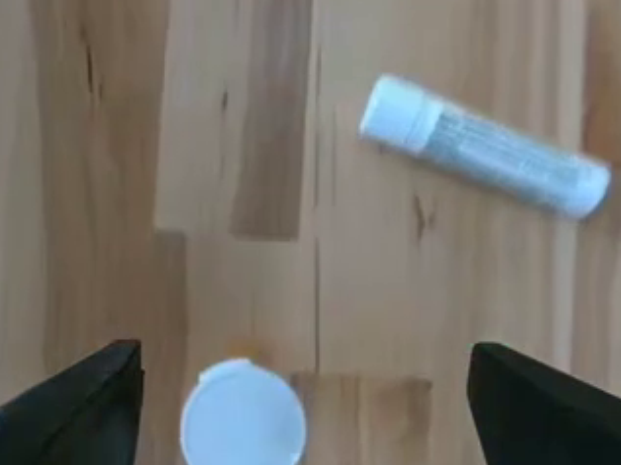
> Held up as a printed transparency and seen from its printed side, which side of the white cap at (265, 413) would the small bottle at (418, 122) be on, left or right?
right
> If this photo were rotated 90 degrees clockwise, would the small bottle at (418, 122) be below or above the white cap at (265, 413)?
below
